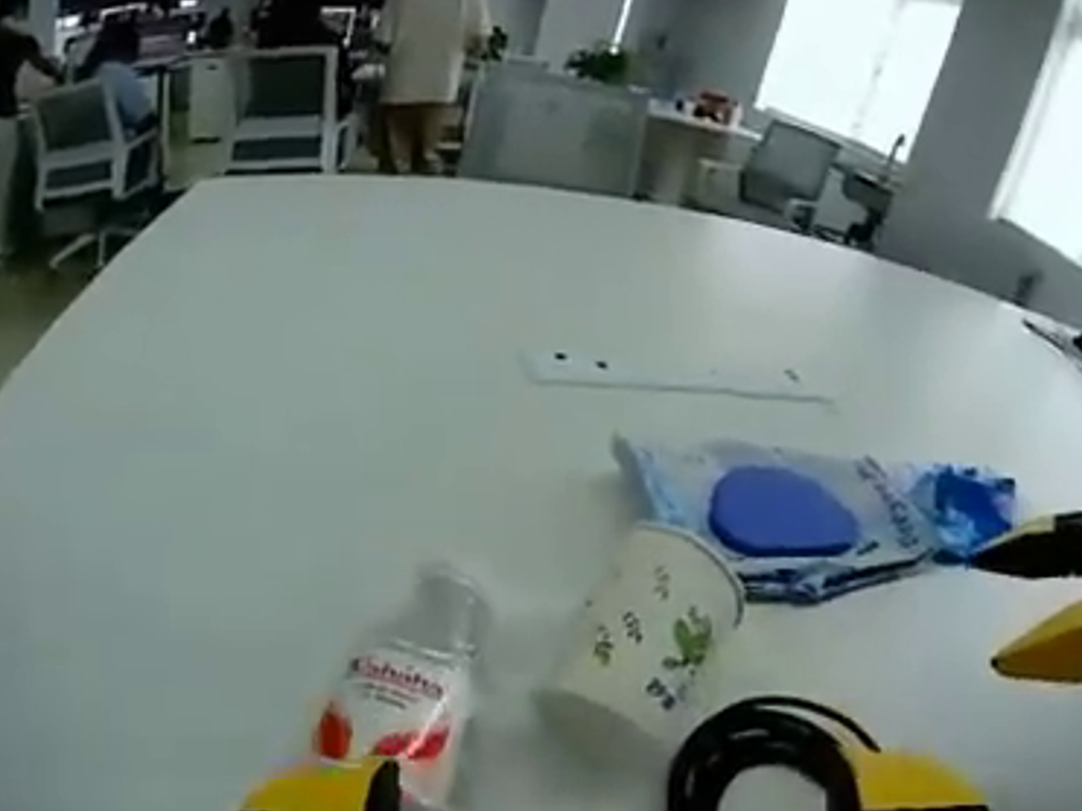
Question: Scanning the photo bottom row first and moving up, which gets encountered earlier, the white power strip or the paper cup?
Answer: The paper cup

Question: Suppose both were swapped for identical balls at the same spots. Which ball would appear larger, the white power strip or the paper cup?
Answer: The paper cup

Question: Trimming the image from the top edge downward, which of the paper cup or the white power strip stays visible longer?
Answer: The paper cup

